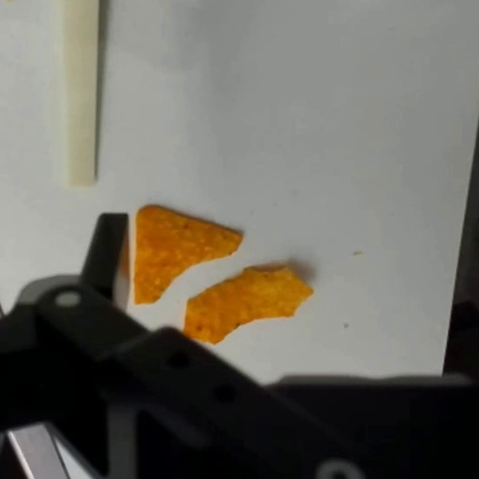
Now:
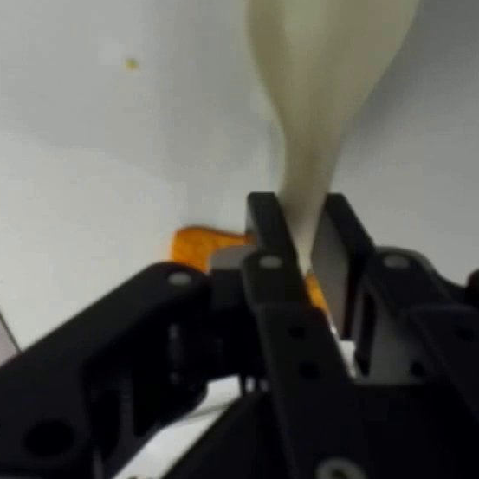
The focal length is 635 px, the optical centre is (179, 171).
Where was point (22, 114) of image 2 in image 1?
[2, 82]
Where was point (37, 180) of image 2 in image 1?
[17, 146]
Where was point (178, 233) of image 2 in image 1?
[137, 209]
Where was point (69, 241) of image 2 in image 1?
[47, 212]
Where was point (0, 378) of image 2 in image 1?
on the gripper
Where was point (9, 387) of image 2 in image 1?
on the gripper
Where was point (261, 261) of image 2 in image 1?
on the gripper
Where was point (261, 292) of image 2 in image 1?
on the gripper
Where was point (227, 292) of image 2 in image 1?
on the gripper
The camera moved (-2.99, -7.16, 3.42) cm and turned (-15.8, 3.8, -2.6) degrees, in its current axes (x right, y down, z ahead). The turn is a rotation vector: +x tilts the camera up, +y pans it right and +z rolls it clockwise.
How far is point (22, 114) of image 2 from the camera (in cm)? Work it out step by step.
Same point in image 1: (2, 82)
Lens distortion: small
Corrected for the turn = (2, 82) rotated by (15.8, -3.8, 2.6) degrees = (-53, -123)
Disparity in y = -123 - 114 = -237 px
Pixels from centre = -123 - 171 = -294 px
Depth = (focal length × move down - pixels from centre × move ahead) / disparity = (635 × (-7.16) - (-294) × 3.42) / (-237) = (-4546.6 - (-1005.48)) / (-237) = -3541.12 / (-237) = 14.9 cm
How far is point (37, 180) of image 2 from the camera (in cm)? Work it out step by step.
Same point in image 1: (17, 146)
Lens distortion: small
Corrected for the turn = (17, 146) rotated by (15.8, -3.8, 2.6) degrees = (-33, -48)
Disparity in y = -48 - 180 = -228 px
Pixels from centre = -48 - 171 = -219 px
Depth = (focal length × move down - pixels from centre × move ahead) / disparity = (635 × (-7.16) - (-219) × 3.42) / (-228) = (-4546.6 - (-748.98)) / (-228) = -3797.62 / (-228) = 16.7 cm
